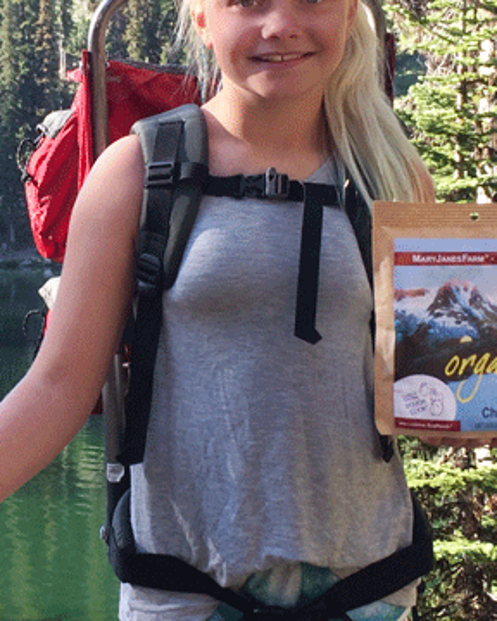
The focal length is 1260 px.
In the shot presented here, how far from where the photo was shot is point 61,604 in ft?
46.2

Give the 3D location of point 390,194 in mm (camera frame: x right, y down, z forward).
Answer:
(186, -152, 1663)

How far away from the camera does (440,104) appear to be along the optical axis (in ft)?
18.9

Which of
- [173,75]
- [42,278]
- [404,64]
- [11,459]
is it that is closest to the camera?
[11,459]

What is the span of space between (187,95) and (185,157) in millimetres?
911

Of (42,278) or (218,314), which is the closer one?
(218,314)

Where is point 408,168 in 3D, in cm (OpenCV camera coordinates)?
(22, -19, 174)

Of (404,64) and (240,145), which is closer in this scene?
(240,145)

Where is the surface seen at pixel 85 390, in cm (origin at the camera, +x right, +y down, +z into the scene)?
(-20, 10, 157)

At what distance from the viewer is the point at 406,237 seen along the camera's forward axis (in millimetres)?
1617

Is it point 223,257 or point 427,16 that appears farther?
point 427,16

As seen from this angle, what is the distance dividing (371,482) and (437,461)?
4.24 meters

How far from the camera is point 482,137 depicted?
5662 millimetres

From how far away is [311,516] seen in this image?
60.3 inches

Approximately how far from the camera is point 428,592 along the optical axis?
5.89 m

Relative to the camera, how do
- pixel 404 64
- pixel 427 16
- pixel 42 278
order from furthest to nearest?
pixel 404 64, pixel 42 278, pixel 427 16

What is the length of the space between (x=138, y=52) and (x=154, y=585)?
48.2 m

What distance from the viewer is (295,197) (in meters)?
1.58

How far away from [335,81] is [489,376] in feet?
1.47

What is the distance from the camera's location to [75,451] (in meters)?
20.9

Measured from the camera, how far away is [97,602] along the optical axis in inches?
557

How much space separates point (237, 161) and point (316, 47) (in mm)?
179

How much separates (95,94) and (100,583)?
1320 centimetres
